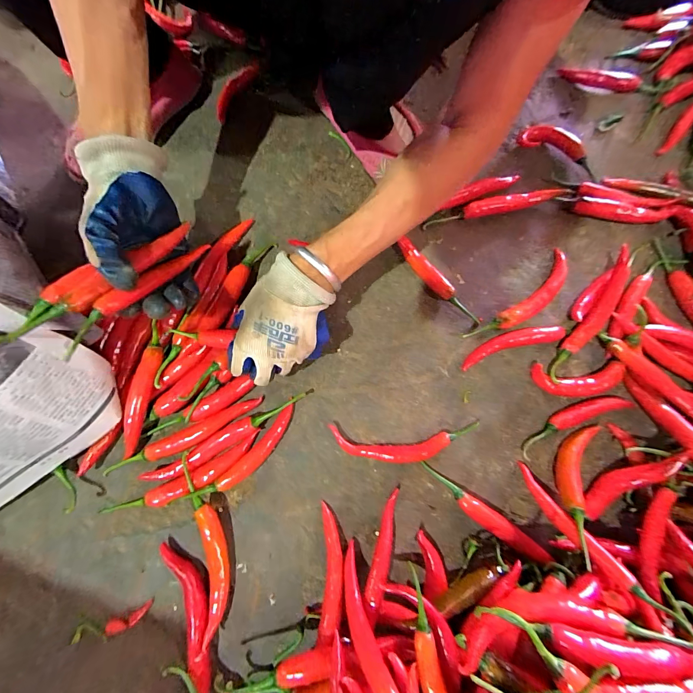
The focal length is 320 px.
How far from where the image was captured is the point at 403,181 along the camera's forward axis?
29.4cm

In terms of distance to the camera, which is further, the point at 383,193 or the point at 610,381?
the point at 610,381

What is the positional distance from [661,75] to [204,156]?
2.192ft

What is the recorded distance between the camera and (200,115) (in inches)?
18.23

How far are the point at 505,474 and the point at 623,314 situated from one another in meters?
0.236

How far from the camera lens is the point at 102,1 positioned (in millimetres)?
256

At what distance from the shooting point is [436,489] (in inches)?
13.91

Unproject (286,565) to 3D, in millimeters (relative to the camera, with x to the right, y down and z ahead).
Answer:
(-63, 231, 341)

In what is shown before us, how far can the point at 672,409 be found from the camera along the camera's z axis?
0.337 metres

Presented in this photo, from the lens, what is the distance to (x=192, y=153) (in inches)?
17.68

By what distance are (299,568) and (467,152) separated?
17.21 inches

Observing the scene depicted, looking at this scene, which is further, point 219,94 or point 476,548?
point 219,94

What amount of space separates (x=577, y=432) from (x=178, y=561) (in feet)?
1.469

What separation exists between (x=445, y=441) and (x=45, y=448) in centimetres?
40.5

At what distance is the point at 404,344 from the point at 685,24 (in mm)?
633

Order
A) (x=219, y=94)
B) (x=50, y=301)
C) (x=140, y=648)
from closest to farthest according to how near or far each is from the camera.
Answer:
(x=50, y=301), (x=140, y=648), (x=219, y=94)

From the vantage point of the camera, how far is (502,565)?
0.321 metres

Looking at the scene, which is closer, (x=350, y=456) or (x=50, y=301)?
(x=50, y=301)

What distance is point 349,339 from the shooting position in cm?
39.3

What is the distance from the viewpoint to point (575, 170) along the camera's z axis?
0.436 meters

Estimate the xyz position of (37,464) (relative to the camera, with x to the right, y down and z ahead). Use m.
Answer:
(-0.312, 0.120, 0.327)

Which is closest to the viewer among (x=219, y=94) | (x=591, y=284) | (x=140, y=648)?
(x=140, y=648)

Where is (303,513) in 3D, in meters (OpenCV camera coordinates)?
(-0.046, 0.182, 0.351)
